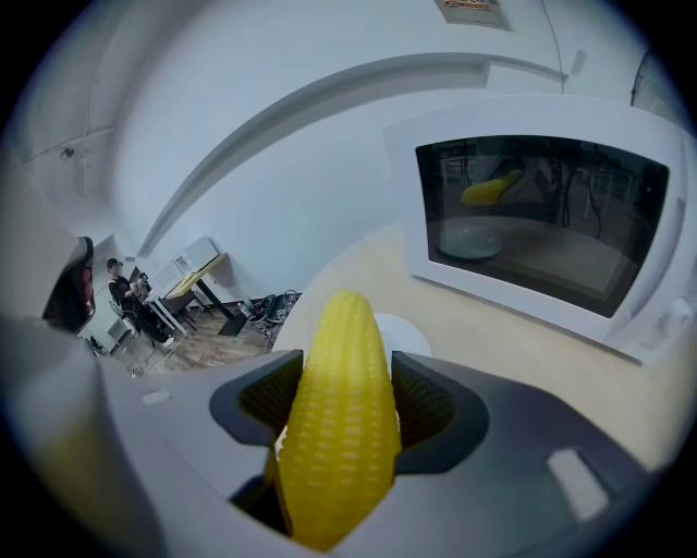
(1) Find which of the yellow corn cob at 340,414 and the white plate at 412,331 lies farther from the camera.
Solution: The white plate, it's more distant.
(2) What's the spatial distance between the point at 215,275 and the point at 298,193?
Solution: The distance is about 1.605 m.
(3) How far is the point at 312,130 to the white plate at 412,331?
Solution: Approximately 1.138 m.
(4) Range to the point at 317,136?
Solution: I'd say 0.804 m.
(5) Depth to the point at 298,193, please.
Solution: Close to 1.032 m.
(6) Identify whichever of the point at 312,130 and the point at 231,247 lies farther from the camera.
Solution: Probably the point at 231,247.
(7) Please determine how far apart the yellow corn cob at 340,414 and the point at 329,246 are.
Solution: roughly 1.230 m
